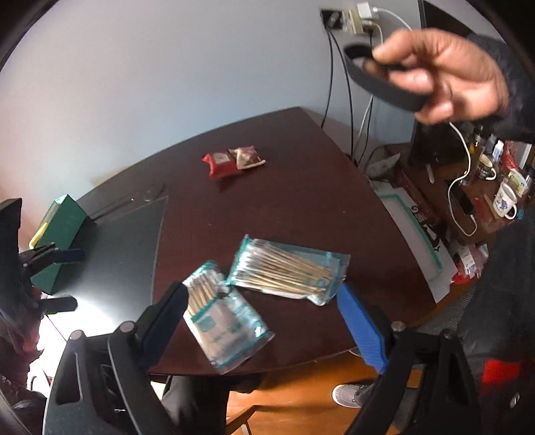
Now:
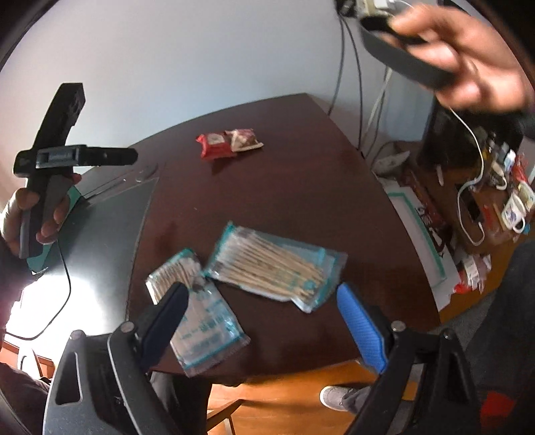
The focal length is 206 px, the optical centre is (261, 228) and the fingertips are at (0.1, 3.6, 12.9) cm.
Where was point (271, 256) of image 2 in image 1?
[285, 262]
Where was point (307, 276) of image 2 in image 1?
[318, 276]
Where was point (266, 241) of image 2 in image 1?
[279, 249]
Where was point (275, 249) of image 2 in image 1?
[287, 255]
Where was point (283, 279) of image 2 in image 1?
[297, 280]
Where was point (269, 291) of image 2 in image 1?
[287, 291]
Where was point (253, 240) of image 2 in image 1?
[268, 249]
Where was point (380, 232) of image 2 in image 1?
[377, 235]
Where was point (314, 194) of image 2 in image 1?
[316, 205]
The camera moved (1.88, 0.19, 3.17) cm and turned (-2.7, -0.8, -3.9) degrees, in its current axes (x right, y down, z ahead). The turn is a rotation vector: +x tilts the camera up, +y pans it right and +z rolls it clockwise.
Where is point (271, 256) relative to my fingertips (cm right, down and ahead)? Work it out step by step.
Same point in image 1: (285, 262)
Lens distortion: small
With the camera's turn undone = (285, 262) rotated by (2.7, 0.8, 3.9) degrees = (286, 254)
Shift in x = 286 − 271 = 15 px
Pixels from centre = 286 − 261 = 25 px
Depth = (focal length × move right − pixels from centre × move ahead) / shift = (206 × 1.88 − 25 × 3.17) / 15 = (387.28 − 79.25) / 15 = 308.03 / 15 = 20.5 cm
Right of the camera = (x − centre x) × depth / focal length = (271 − 261) × 20.5 / 206 = 1.0 cm
Down from the camera = (y − centre y) × depth / focal length = (256 − 228) × 20.5 / 206 = 2.8 cm
From the fingertips = (right, down, depth) − fingertips = (1.0, 2.8, 20.5) − (0.1, 3.6, 12.9) = (0.9, -0.8, 7.6) cm
Between the fingers? no
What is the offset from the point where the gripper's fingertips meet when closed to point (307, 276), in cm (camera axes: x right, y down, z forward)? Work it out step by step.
Same point in image 1: (318, 276)
Lens distortion: too large to triangulate
Estimated depth ≈ 18.3 cm
Right of the camera ≈ 4.2 cm
Down from the camera ≈ 4.5 cm
From the fingertips = (right, down, depth) − fingertips = (4.2, 4.5, 18.3) − (0.1, 3.6, 12.9) = (4.1, 0.9, 5.4) cm
Between the fingers? no
